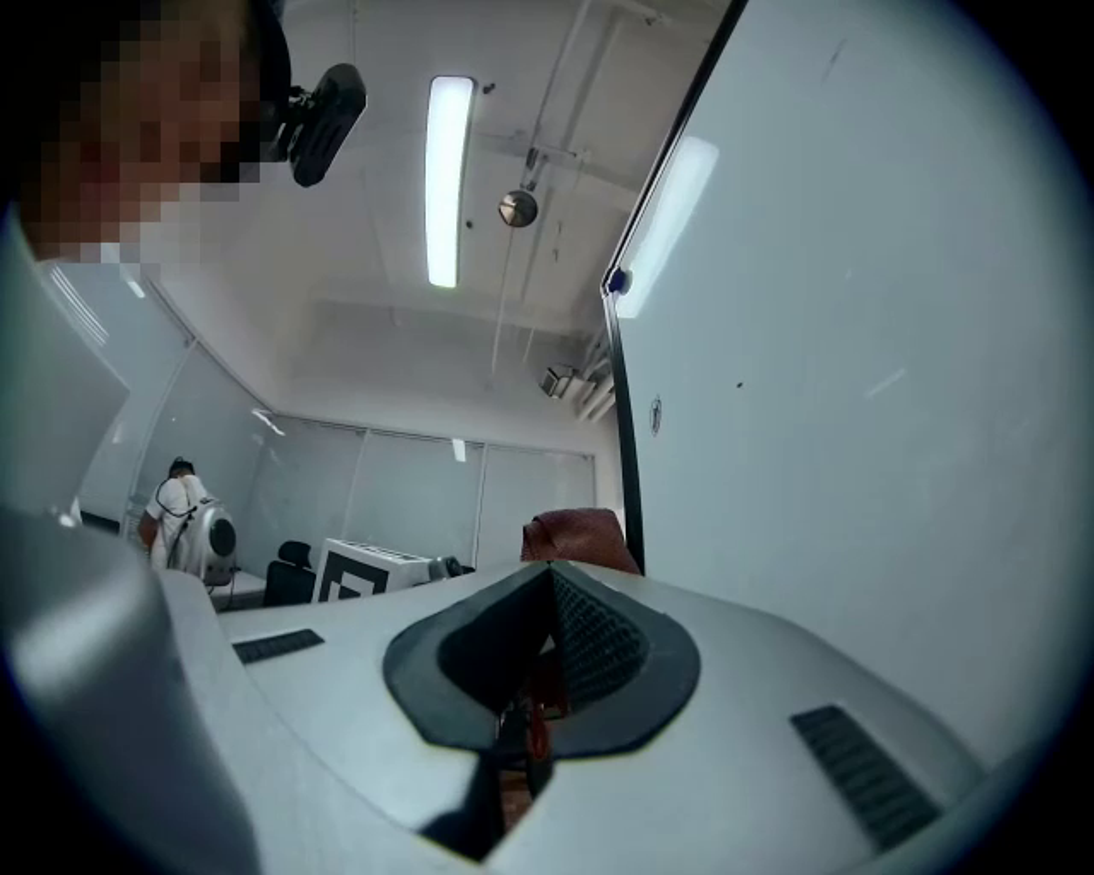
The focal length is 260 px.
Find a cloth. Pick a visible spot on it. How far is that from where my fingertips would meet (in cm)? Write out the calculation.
Where the fingertips would meet: pixel (533, 555), depth ≈ 10.7 cm
Cloth: pixel (583, 535), depth ≈ 17.2 cm
Forward = object depth − fingertip depth = 17.2 − 10.7 = 6.5 cm
Right of the fingertips ≈ 3.1 cm
Down from the fingertips ≈ 1.8 cm
Distance = √(forward² + right² + down²) = √(6.5² + 3.1² + 1.8²) = 7.4 cm
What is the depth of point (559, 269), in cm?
223.8
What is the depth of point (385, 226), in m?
1.721
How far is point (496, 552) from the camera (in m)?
2.240
